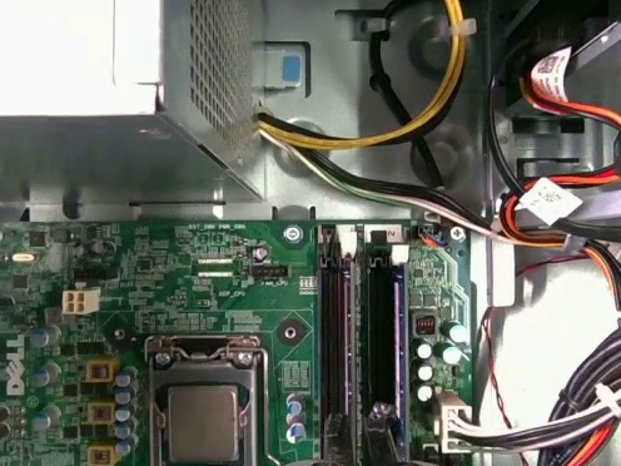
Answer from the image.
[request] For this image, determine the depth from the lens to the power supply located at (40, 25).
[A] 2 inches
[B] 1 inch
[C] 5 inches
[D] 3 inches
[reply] D
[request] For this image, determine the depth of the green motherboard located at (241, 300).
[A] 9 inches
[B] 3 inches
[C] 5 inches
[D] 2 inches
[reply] A
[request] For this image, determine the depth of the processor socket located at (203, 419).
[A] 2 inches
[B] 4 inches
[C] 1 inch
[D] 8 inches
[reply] D
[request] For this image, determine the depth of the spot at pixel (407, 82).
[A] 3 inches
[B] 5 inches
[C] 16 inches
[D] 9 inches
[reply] D
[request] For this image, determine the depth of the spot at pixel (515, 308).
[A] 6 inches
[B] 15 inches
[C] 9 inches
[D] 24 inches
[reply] C
